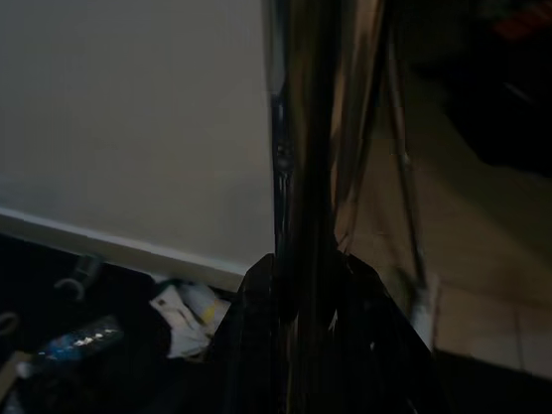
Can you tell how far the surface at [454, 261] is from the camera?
Around 0.908 m.
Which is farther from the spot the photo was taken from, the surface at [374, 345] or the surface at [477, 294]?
The surface at [477, 294].
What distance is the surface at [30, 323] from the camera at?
Around 0.791 m.
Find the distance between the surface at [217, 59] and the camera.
Around 0.503 m.
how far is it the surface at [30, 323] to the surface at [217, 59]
Around 0.656 m.
